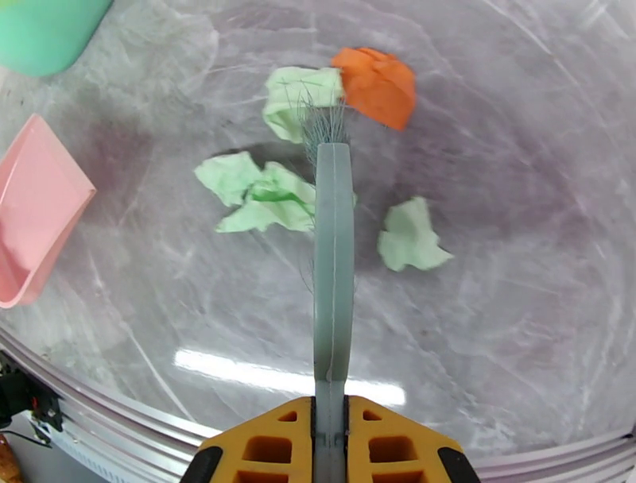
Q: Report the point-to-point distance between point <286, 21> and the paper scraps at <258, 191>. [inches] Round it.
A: Going straight from point <286, 21> to the paper scraps at <258, 191> covers 7 inches.
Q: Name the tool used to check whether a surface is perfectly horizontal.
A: A spirit level
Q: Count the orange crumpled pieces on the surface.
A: Just one
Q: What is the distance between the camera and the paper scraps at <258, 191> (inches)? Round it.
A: The depth at the paper scraps at <258, 191> is 10 inches.
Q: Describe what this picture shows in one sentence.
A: A yellow and black gripper holds a grey-green brush over a marbled grey surface scattered with crumpled scraps, with a pink scoop-like container off to the left.
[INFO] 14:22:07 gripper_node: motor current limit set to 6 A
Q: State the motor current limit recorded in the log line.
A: The motor current limit is 6 A.
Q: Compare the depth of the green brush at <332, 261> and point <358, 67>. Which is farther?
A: Between the green brush at <332, 261> and point <358, 67>, the one lying at greater depth is point <358, 67>.
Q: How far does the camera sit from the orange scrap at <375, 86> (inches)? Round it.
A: The orange scrap at <375, 86> sits 9 inches from the camera.
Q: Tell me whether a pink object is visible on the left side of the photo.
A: Yes, there is a pink object on the left side.
